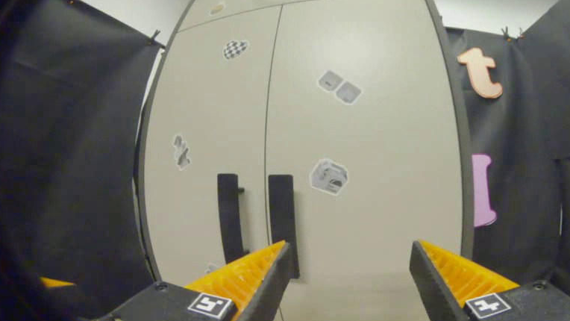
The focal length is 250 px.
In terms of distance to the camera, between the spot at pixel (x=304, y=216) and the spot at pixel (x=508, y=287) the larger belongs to the spot at pixel (x=304, y=216).
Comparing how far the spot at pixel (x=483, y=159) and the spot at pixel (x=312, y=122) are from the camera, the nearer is the spot at pixel (x=312, y=122).
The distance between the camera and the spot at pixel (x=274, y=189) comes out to 0.27m.
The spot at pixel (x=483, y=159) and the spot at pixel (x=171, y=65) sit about 0.99m from each other.
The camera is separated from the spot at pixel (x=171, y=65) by 0.40m.
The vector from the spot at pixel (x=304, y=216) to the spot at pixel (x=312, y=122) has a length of 0.14m.
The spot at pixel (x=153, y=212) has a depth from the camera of 0.38m.
